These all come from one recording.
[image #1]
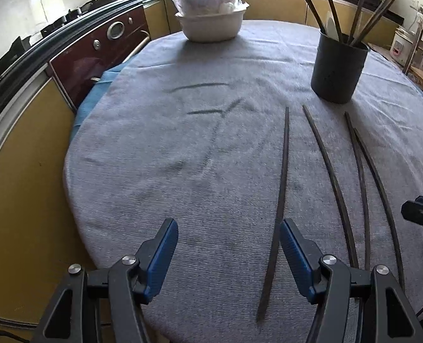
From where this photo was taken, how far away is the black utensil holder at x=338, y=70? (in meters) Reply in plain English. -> About 0.201m.
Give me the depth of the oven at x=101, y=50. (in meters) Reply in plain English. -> Somewhere near 0.380m.
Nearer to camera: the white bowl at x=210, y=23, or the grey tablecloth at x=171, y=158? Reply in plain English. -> The grey tablecloth is nearer.
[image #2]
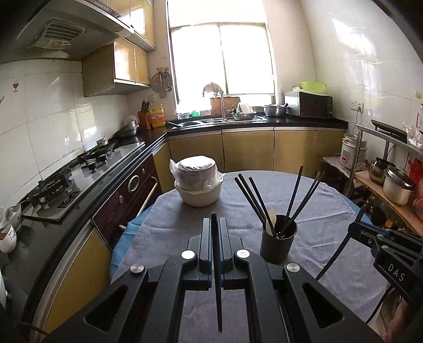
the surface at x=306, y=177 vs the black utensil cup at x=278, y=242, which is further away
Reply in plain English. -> Farther: the surface at x=306, y=177
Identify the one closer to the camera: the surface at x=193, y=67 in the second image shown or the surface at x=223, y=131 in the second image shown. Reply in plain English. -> Should be the surface at x=223, y=131 in the second image shown.
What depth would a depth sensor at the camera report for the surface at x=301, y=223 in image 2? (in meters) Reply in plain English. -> 0.451m or so.
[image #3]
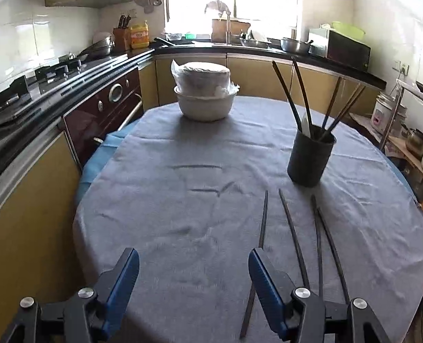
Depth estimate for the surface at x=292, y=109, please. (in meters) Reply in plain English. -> 0.353m.
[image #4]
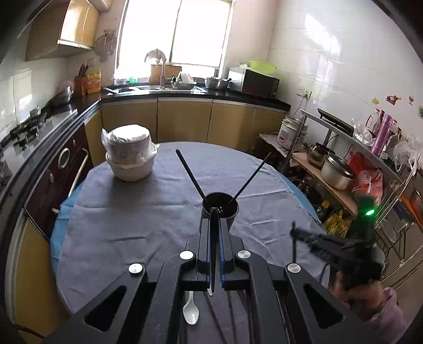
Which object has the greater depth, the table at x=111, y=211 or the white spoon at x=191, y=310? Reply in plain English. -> The table is deeper.
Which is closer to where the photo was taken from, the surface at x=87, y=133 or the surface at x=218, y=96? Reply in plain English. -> The surface at x=87, y=133 is nearer the lens.
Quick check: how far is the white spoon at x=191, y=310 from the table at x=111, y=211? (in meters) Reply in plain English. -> ~0.334m
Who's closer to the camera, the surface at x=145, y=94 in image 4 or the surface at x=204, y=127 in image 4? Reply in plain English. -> The surface at x=145, y=94 in image 4 is closest.
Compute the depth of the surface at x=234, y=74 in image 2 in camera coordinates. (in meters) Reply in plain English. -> Around 1.515m.
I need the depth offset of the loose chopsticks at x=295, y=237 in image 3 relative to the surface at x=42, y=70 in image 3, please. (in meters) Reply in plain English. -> -0.297m.
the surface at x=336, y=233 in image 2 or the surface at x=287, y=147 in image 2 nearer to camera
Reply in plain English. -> The surface at x=336, y=233 in image 2, by the look of it.
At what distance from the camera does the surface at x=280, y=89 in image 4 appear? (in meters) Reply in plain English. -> Approximately 1.479m.
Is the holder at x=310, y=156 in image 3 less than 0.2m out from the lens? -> Nope.
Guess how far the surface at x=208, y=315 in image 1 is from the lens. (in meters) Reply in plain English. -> Around 0.128m.
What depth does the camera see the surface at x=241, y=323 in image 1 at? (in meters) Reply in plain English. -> Its depth is about 0.121m.
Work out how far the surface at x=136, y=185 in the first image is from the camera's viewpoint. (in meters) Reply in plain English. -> About 0.205m.
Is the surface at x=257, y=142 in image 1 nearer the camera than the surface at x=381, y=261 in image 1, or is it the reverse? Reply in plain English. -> The surface at x=381, y=261 in image 1.
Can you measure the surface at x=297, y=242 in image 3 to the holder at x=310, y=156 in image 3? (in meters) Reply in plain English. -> My estimate is 0.157m.
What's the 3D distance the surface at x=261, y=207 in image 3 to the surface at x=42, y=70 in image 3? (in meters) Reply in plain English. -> It's about 0.953m.
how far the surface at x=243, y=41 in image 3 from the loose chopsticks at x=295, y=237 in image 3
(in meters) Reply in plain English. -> Roughly 1.479m.
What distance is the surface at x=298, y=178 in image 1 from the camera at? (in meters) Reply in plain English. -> Maybe 0.186m.
